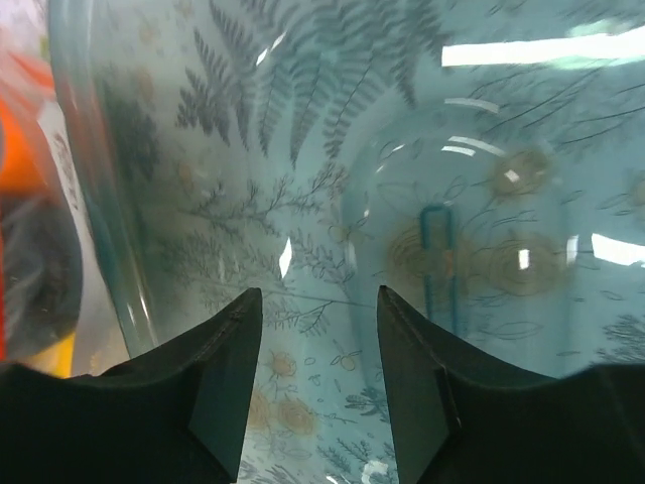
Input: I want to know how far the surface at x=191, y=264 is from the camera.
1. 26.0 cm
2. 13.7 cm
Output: 1
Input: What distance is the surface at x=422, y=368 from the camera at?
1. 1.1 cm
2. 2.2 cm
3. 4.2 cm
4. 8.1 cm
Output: 4
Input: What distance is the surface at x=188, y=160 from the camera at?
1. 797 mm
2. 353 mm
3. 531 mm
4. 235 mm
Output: 4
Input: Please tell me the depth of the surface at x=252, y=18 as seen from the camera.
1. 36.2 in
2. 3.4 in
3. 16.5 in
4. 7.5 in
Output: 4
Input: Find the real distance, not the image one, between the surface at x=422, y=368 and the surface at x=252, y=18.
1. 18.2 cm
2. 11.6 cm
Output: 1
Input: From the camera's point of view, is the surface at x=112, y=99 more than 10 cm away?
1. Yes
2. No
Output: 1
